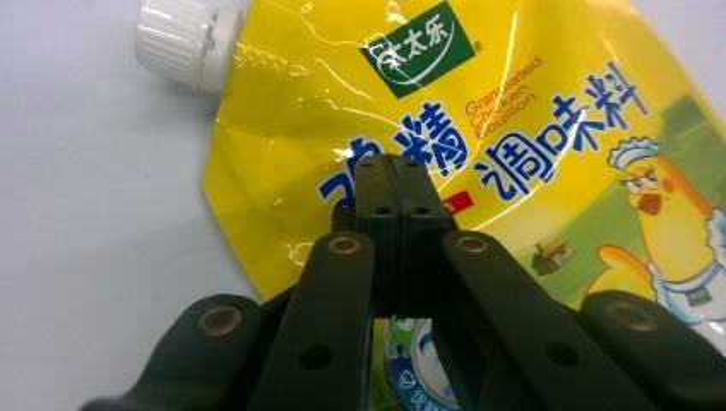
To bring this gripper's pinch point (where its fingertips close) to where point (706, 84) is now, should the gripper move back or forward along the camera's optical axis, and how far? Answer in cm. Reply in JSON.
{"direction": "forward", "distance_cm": 4.1}

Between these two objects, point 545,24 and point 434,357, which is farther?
point 545,24

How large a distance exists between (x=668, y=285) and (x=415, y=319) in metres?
0.070

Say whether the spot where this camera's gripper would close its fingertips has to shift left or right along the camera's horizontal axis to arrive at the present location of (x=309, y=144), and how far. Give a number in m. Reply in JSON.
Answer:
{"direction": "left", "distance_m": 0.019}

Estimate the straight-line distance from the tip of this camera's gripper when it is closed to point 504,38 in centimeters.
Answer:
5.9

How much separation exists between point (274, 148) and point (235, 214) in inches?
0.78

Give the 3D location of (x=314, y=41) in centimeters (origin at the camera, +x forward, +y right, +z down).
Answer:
(10.2, -1.3, -4.5)

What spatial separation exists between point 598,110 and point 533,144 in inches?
0.85

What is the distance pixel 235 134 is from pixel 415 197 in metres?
0.051

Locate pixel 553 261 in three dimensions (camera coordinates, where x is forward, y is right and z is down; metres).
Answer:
(0.095, 0.049, 0.014)

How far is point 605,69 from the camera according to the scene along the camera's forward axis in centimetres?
10.5

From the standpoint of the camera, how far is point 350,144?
0.097 m

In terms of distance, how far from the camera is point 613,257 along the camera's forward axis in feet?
0.319

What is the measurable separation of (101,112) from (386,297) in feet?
0.294

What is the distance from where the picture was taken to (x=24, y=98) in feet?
0.309

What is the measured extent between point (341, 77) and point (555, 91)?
0.204ft

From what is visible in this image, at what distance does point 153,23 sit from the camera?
0.329 feet

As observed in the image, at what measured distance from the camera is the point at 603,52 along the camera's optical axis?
0.344 feet

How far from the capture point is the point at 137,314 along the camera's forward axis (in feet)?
0.307

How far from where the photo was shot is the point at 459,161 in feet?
0.331

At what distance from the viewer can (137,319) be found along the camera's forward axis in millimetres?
94

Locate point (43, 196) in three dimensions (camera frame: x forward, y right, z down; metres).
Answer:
(0.092, -0.079, -0.002)

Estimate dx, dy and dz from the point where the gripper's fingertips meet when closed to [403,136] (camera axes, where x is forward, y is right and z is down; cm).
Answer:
(0.1, 0.7, -1.6)
